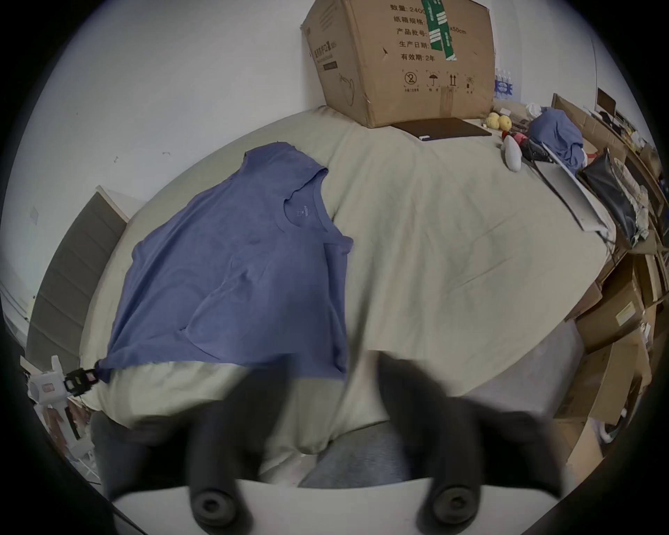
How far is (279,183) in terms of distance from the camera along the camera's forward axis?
37.5 centimetres

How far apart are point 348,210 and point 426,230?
0.115 metres

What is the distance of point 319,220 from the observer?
0.285 meters

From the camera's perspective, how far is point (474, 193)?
0.842 feet

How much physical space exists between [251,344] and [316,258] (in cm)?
13.0

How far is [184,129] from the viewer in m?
0.673

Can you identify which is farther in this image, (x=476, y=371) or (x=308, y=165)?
(x=308, y=165)

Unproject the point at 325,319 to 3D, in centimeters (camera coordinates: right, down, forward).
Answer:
(-1.0, 5.3, 20.0)

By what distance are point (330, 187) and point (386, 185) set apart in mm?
97

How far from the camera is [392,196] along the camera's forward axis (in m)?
0.282

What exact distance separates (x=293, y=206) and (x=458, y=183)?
286 millimetres

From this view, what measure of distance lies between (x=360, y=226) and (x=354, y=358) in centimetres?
16.8

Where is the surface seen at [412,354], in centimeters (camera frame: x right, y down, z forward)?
(7.3, 8.1, 16.6)

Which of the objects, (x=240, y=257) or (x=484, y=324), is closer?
(x=484, y=324)

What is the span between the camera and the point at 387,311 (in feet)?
0.636

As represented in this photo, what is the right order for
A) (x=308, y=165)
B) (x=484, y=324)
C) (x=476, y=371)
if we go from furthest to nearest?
(x=308, y=165)
(x=484, y=324)
(x=476, y=371)

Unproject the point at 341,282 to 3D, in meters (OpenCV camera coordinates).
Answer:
(0.008, 0.016, 0.222)

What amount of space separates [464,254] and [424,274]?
62 mm

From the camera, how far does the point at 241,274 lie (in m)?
0.256

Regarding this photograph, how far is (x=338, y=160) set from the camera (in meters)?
0.379

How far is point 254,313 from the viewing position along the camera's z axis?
0.221 meters

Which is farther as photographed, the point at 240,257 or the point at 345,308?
the point at 240,257

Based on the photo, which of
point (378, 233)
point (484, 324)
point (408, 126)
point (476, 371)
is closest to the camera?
point (476, 371)
